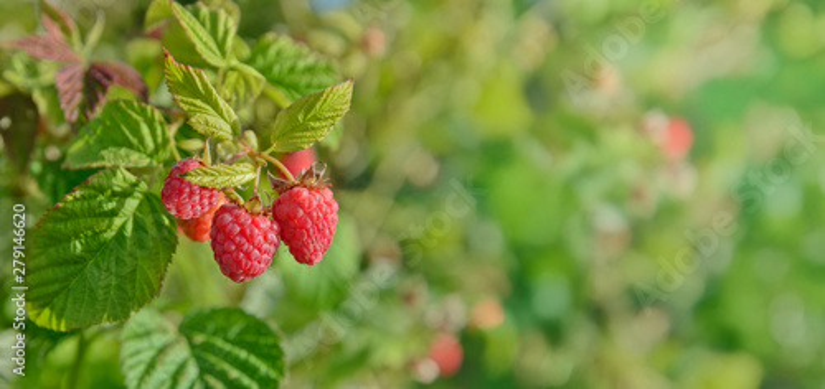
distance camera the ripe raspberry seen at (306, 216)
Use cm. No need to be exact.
30 cm
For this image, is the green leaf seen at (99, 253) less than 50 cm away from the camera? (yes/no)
yes
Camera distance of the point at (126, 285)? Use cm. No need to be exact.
30 cm
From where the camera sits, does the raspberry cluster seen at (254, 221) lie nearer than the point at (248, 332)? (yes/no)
yes
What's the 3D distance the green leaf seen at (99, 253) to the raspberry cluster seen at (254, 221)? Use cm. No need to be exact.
4 cm
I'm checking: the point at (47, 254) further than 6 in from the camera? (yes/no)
yes
